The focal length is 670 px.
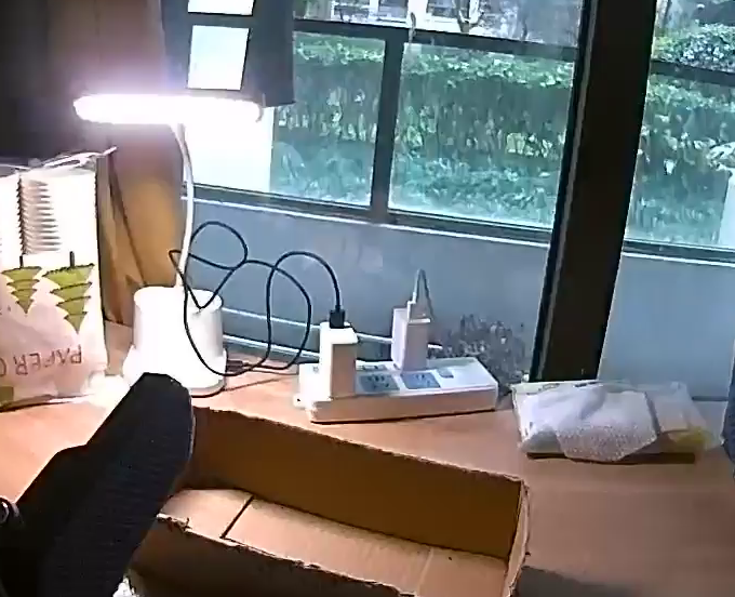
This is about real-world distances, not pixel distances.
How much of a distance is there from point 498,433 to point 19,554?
22.95 inches

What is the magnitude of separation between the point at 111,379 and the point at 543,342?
485 millimetres

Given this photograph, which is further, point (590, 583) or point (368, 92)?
point (368, 92)

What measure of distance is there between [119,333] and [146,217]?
0.488ft

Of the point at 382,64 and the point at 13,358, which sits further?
the point at 382,64

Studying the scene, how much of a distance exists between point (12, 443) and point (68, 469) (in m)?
0.51

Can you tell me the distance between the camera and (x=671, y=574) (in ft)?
1.39

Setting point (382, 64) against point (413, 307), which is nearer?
point (413, 307)

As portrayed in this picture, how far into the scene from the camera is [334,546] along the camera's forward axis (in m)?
0.46

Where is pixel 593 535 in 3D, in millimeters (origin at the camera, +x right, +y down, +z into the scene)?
(167, 190, 475)

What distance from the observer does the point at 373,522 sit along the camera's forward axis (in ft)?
1.55

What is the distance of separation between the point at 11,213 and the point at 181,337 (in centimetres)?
21.2

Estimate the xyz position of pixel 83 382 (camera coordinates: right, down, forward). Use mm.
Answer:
(-270, 87, 593)

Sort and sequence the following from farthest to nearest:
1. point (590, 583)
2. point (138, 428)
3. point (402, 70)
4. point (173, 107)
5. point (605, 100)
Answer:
1. point (402, 70)
2. point (605, 100)
3. point (173, 107)
4. point (590, 583)
5. point (138, 428)

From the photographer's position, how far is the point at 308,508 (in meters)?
0.49

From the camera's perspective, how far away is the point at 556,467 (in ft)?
1.85

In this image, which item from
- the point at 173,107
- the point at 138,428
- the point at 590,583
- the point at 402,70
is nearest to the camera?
the point at 138,428

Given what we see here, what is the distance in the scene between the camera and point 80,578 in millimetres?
80

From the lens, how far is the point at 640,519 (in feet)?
1.60

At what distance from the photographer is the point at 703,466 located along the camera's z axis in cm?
55.2

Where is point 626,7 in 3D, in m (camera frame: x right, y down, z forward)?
(0.266, -0.298, 0.603)

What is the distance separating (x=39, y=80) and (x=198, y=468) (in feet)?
1.34

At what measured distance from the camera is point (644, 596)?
0.41 m
